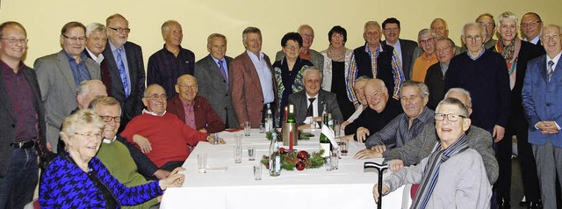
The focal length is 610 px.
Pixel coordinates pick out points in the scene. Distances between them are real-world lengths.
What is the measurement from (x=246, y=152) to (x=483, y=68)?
6.88 feet

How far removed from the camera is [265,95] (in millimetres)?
6164

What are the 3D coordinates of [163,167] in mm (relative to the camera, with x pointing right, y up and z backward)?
(-886, -474, -4637)

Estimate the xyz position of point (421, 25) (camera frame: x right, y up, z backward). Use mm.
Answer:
(1761, 999, -7719)

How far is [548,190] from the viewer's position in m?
4.69

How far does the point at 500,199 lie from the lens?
5230mm

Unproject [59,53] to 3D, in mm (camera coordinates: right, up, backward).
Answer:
(-1769, 410, -4898)

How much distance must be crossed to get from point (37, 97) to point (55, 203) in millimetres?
1568

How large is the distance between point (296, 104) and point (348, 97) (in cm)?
85

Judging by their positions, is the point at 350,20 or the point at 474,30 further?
the point at 350,20

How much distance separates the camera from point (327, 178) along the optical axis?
3287 millimetres

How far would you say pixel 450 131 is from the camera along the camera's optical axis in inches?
116

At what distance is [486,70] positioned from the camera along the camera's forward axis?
4902 millimetres

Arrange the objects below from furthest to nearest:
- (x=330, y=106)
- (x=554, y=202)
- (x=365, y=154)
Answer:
1. (x=330, y=106)
2. (x=554, y=202)
3. (x=365, y=154)

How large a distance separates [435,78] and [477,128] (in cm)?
212

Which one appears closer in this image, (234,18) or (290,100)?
(290,100)

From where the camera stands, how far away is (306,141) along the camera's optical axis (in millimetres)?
4613

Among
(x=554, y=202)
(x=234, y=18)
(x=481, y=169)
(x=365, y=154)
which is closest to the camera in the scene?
(x=481, y=169)

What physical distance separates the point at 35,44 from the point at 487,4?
553 centimetres

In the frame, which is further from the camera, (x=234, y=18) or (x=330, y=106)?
(x=234, y=18)

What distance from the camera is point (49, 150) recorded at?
457 cm

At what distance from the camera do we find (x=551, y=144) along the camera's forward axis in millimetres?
4637

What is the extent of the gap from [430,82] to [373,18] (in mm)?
2205
